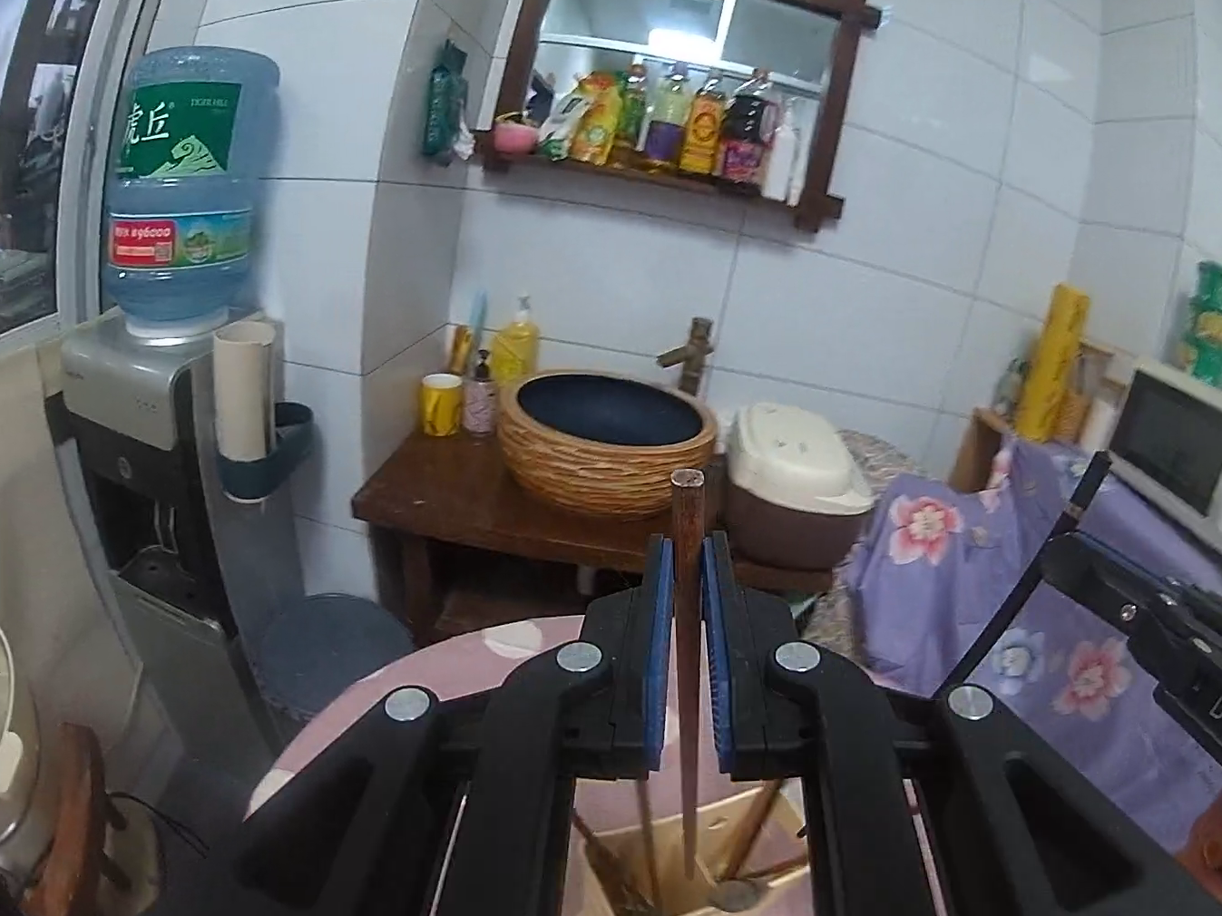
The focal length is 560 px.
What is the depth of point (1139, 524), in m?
0.717
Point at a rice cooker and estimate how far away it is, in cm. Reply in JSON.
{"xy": [800, 497], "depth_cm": 76.9}
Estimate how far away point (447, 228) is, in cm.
99.3
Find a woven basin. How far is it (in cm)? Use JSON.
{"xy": [608, 423], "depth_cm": 107.2}
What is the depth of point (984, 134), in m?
1.060
